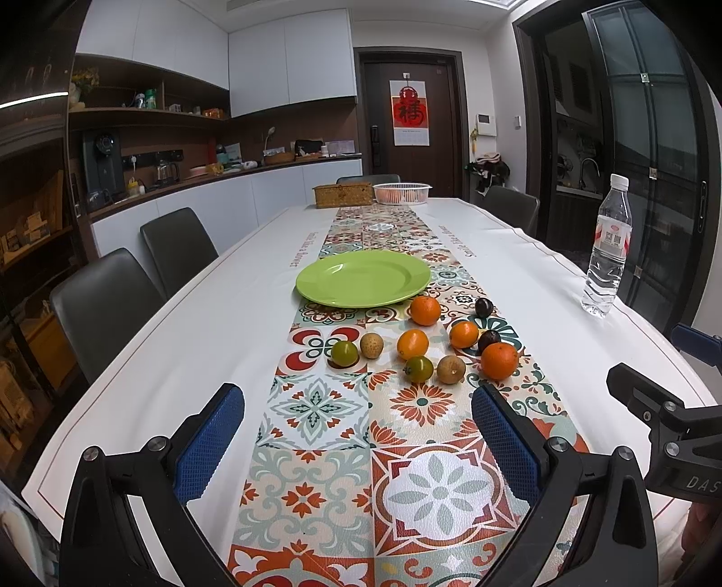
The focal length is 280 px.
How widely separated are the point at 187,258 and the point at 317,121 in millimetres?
1710

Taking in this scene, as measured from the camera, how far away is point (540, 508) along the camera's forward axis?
40 mm

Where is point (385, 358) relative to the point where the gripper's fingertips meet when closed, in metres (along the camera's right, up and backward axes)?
(0.030, -0.022, -0.169)

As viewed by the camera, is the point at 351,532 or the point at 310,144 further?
the point at 310,144

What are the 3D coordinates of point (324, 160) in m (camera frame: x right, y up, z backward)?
(-0.258, 1.142, -1.939)

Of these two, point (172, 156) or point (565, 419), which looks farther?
point (172, 156)

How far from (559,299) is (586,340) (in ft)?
0.383

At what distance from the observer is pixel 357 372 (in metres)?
0.285

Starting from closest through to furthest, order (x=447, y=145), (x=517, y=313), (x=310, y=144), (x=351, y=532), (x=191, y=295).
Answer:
(x=351, y=532), (x=517, y=313), (x=191, y=295), (x=310, y=144), (x=447, y=145)

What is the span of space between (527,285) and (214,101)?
2.558 metres

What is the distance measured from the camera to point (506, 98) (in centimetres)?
158.3

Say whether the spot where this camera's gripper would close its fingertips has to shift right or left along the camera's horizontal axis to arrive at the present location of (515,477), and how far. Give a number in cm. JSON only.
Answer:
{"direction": "right", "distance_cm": 4.9}

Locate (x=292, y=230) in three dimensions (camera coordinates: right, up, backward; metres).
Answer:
(-0.213, 0.246, -0.862)

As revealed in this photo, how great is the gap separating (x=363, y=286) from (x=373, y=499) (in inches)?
12.91

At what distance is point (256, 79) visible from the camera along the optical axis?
1.528 meters

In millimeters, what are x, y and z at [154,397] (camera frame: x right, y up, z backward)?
(-243, -108, -252)

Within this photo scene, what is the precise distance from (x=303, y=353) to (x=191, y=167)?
216.1 cm

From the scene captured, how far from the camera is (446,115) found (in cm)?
206.4

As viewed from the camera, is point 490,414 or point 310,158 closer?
point 490,414

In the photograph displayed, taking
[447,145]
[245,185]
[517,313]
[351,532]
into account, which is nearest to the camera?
[351,532]

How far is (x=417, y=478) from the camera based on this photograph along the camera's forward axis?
0.574ft

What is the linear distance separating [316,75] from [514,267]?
2.066 m

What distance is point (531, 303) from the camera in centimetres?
37.3

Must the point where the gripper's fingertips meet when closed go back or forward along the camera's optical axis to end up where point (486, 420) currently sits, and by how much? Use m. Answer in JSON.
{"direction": "back", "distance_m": 0.037}

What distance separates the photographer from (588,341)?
278mm

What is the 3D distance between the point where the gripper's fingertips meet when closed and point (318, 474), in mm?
112

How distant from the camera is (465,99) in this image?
1.828 m
